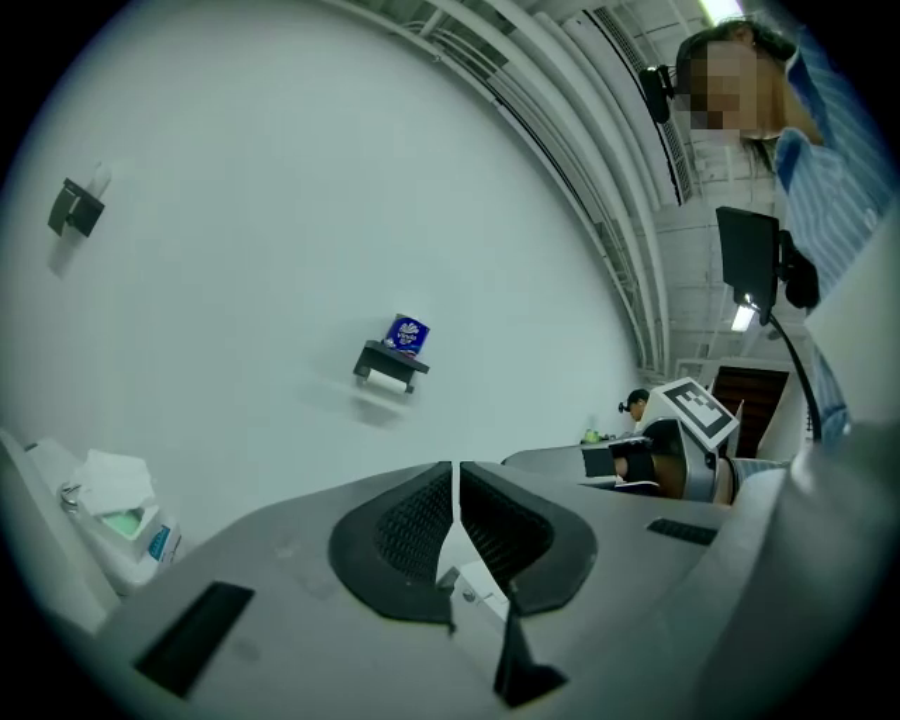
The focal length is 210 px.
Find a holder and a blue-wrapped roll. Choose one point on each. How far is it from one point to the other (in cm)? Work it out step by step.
Holder: pixel (391, 367), depth ≈ 61.4 cm
Blue-wrapped roll: pixel (408, 335), depth ≈ 53.6 cm
Gap across the image ≈ 11.0 cm
Depth gap = 61.4 − 53.6 = 7.8 cm
Straight-line distance = √(gap across the image² + depth gap²) = √(11.0² + 7.8²) = 13.5 cm
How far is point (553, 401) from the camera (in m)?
1.188
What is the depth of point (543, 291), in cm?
105.6
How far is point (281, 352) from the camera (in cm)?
44.3
